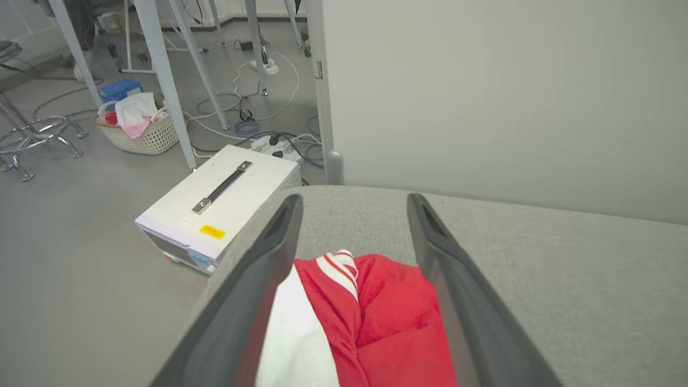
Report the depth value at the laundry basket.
~97.5 cm.
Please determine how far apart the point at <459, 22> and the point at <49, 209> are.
~137.8 cm.
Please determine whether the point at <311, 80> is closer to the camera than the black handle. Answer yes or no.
No.
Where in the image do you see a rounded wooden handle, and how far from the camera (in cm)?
Rounded wooden handle not visible.
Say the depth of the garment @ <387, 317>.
~20.3 cm.
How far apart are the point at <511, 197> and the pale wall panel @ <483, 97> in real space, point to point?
~27.0 cm.
